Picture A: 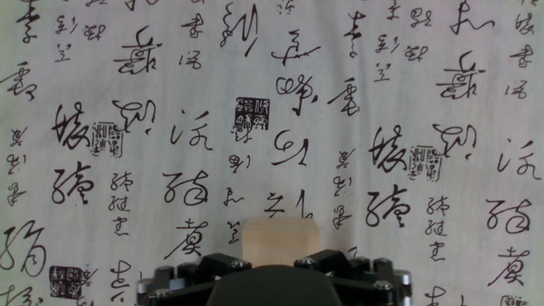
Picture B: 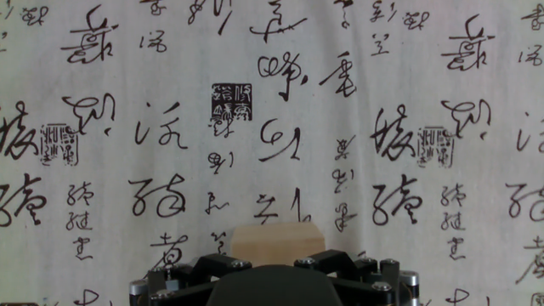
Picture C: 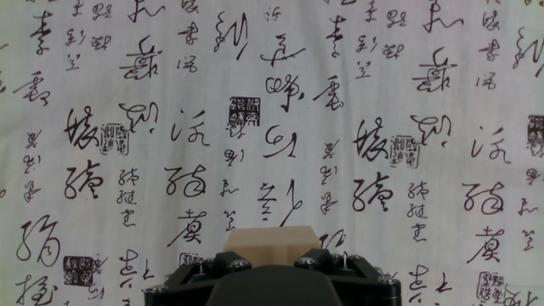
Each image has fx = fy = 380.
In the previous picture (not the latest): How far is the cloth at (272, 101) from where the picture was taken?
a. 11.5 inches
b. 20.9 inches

a. 11.5 inches

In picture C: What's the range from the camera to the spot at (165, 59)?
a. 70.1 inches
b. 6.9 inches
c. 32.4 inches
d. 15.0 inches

d. 15.0 inches

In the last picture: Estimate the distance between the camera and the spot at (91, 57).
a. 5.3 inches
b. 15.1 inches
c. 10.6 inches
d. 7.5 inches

b. 15.1 inches

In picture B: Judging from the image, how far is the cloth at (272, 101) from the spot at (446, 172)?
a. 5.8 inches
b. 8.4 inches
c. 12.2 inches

a. 5.8 inches

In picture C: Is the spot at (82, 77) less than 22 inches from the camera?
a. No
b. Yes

b. Yes

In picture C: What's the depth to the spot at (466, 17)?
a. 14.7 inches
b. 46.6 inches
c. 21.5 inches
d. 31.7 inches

a. 14.7 inches

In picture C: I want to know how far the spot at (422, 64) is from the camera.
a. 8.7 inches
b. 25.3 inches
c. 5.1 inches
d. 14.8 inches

d. 14.8 inches

